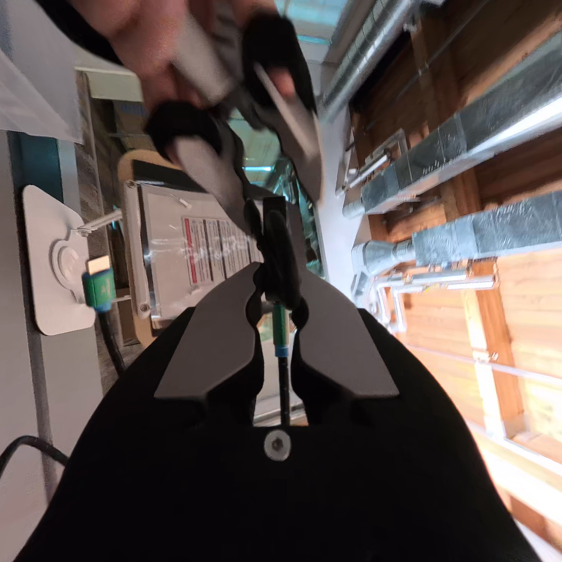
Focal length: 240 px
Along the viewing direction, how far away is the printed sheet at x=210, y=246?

438 millimeters

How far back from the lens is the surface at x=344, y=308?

94 millimeters

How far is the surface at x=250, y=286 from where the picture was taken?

107 millimeters

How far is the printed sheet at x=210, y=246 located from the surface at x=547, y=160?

2630 millimeters

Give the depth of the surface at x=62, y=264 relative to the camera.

382 millimeters

